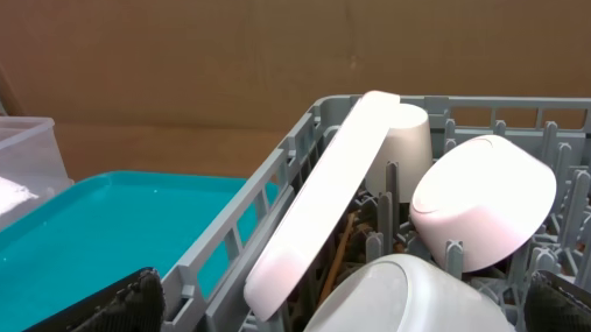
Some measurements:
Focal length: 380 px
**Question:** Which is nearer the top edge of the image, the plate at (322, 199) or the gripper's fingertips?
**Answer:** The plate at (322, 199)

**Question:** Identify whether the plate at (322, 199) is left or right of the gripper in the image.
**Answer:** Left

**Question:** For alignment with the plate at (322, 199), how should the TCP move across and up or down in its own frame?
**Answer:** Left by 1 cm; down by 4 cm

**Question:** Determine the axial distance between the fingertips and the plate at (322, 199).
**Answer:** About 10 cm

